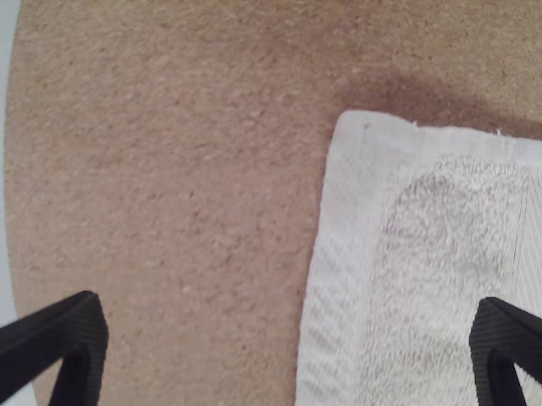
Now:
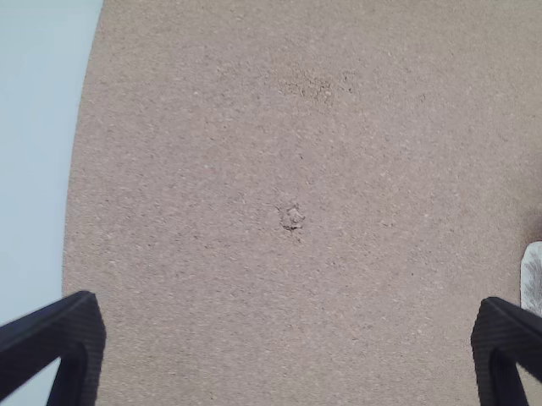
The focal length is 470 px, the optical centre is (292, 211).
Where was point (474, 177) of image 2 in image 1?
out of view
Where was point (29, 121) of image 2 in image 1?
out of view
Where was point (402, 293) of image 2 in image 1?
out of view
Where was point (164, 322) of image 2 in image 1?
out of view
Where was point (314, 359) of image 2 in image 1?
out of view
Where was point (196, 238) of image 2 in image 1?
out of view
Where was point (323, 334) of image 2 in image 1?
out of view
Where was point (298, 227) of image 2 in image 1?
out of view
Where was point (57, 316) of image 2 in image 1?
on the gripper
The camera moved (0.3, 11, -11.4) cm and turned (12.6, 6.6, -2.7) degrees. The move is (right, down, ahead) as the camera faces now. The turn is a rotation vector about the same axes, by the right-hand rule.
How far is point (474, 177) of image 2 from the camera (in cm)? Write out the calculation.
Match in image 1: out of view, so can't triangulate
Depth by eye ≈ 25.7 cm
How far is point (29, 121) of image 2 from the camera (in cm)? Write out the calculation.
Match in image 1: out of view, so can't triangulate
Depth by eye ≈ 22.0 cm
